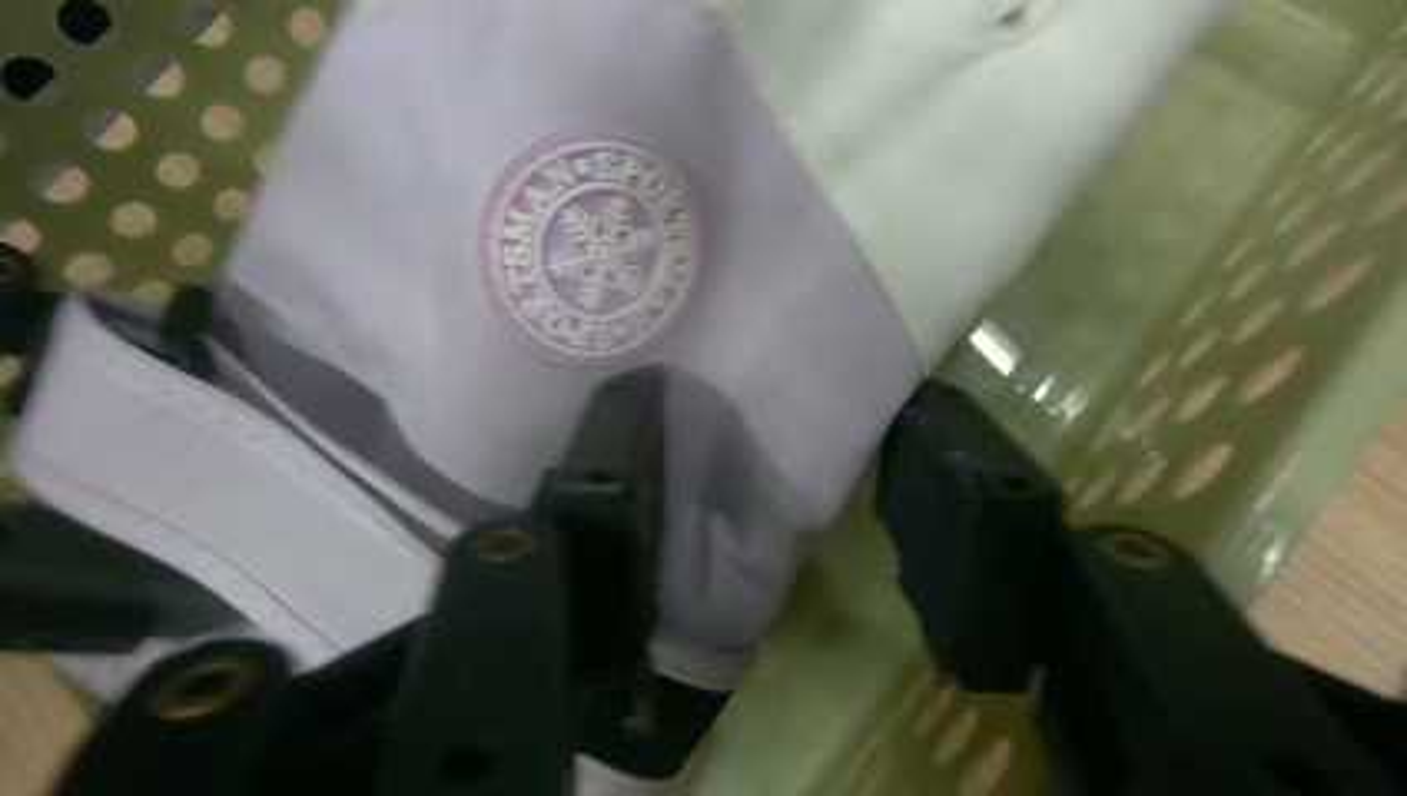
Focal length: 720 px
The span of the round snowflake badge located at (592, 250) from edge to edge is 2.7 centimeters.
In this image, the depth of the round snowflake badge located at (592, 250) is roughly 9.0 centimeters.
